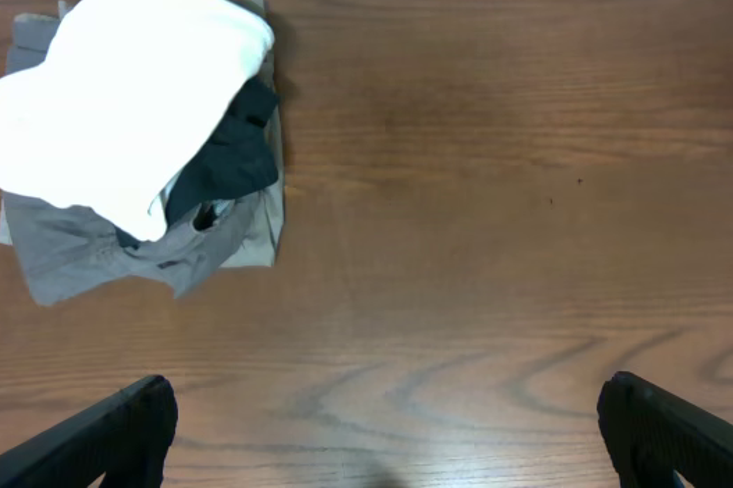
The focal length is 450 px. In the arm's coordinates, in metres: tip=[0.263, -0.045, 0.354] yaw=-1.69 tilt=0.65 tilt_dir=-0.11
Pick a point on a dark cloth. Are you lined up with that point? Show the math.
Dark cloth: pixel (228, 173)
Where the gripper would land if it went straight down: (389, 342)
Error right in the picture ≈ -0.143 m
Error up in the picture ≈ 0.148 m
Picture right, in the arm's axes = (cos(yaw), sin(yaw)) = (cos(-1.69), sin(-1.69)) = (-0.119, -0.993)
Picture up, in the arm's axes = (-sin(yaw), cos(yaw)) = (0.993, -0.119)
Move = error right × picture right + error up × picture up = -0.143 × (-0.119, -0.993) + 0.148 × (0.993, -0.119) = (0.164, 0.124) m
New position = tip + move = (0.263, -0.045) + (0.164, 0.124) = (0.427, 0.079) m
Length of the move = √(0.164² + 0.124²) = 0.206 m
Lined up (within 0.02 m)? 0.206 ≥ 0.02, so no
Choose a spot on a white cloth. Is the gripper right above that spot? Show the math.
White cloth: pixel (89, 125)
Where the gripper would land if it went straight down: (389, 342)
Error right in the picture ≈ -0.241 m
Error up in the picture ≈ 0.172 m
Picture right, in the arm's axes = (cos(yaw), sin(yaw)) = (cos(-1.69), sin(-1.69)) = (-0.119, -0.993)
Picture up, in the arm's axes = (-sin(yaw), cos(yaw)) = (0.993, -0.119)
Move = error right × picture right + error up × picture up = -0.241 × (-0.119, -0.993) + 0.172 × (0.993, -0.119) = (0.199, 0.219) m
New position = tip + move = (0.263, -0.045) + (0.199, 0.219) = (0.462, 0.174) m
Length of the move = √(0.199² + 0.219²) = 0.296 m
Lined up (within 0.02 m)? 0.296 ≥ 0.02, so no
